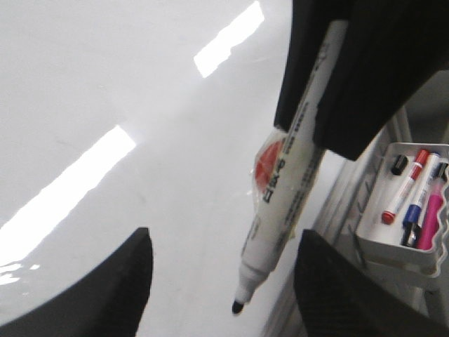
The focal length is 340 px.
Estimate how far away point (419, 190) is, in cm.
46.4
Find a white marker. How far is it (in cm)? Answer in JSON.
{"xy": [292, 179], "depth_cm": 12.7}
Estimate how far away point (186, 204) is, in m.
0.25
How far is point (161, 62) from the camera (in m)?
0.33
